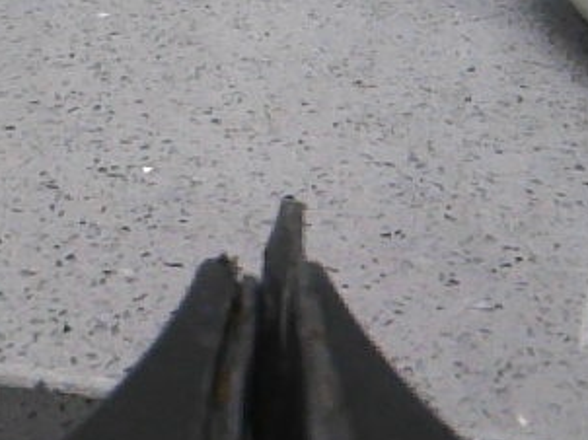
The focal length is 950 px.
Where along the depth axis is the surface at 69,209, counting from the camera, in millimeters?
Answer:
223 millimeters.
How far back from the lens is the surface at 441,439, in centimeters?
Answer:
Somewhere near 8.1 centimeters.
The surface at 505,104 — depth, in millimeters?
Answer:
I'd say 287 millimeters.
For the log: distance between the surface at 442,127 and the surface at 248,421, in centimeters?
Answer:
17.4 centimeters
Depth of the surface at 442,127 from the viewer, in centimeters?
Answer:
Depth: 27.2 centimeters.
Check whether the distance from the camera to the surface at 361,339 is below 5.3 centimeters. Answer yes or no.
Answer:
no
